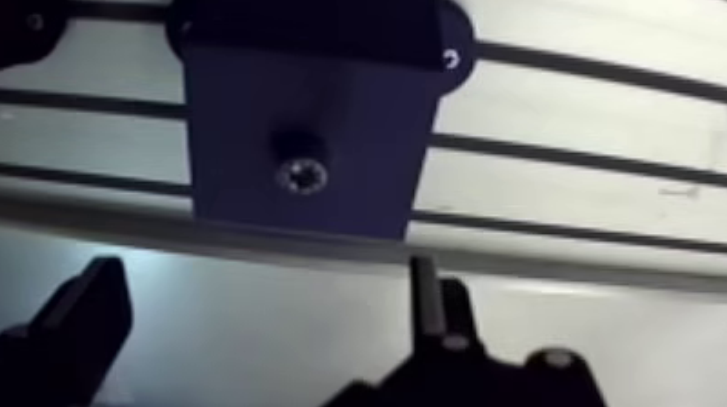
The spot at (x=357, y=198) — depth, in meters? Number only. 0.229
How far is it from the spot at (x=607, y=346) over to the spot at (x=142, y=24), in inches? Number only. 12.5
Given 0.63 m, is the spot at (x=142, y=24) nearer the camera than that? yes
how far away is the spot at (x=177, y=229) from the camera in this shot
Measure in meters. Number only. 0.347
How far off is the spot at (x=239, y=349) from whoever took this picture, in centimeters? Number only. 41.6
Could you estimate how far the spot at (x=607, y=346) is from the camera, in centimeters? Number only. 40.2
